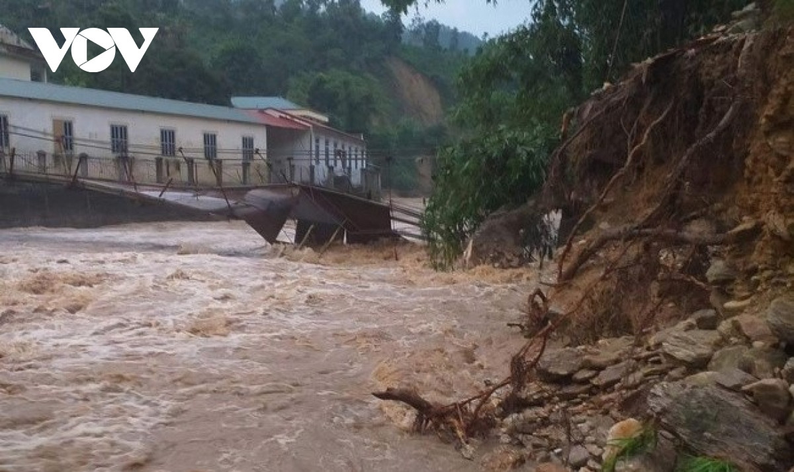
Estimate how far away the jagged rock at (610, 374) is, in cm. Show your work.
Edges: (593, 385), (632, 362)
True size ≈ 30.1 cm
Size in pixels = √((632 - 593)² + (385 - 362)²) = 45 px
Focal length ≈ 810 px
Distance = focal length · true size / size in pixels = 810 · 30.1 / 45 = 541.8 cm
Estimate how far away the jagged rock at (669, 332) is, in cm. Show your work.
Edges: (648, 343), (694, 321)
True size ≈ 34.1 cm
Size in pixels = √((694 - 648)² + (343 - 321)²) = 51 px
Distance = focal length · true size / size in pixels = 810 · 34.1 / 51 = 541.6 cm
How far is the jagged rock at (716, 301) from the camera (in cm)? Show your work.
Edges: (710, 285), (724, 318)
True size ≈ 23.8 cm
Size in pixels = √((724 - 710)² + (318 - 285)²) = 36 px
Distance = focal length · true size / size in pixels = 810 · 23.8 / 36 = 535.5 cm
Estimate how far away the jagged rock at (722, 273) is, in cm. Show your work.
Edges: (705, 273), (736, 273)
True size ≈ 20.7 cm
Size in pixels = 736 - 705 = 31 px
Distance = focal length · true size / size in pixels = 810 · 20.7 / 31 = 540.9 cm
